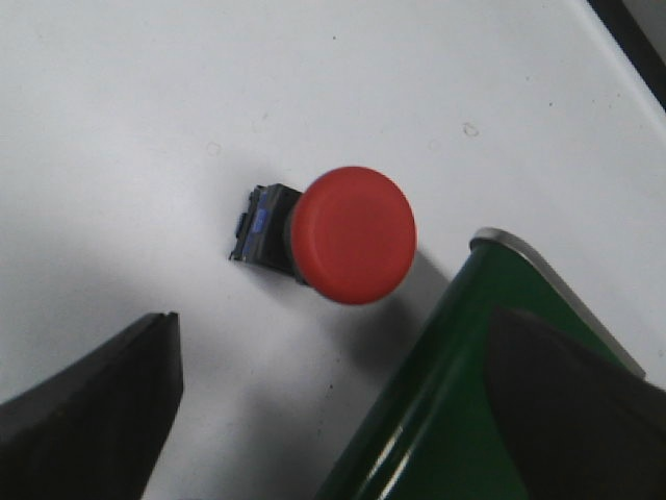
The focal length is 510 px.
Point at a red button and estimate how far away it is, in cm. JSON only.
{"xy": [352, 223], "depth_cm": 14.4}
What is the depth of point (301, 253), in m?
0.140
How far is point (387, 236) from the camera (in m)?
0.149
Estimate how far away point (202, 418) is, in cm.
19.7
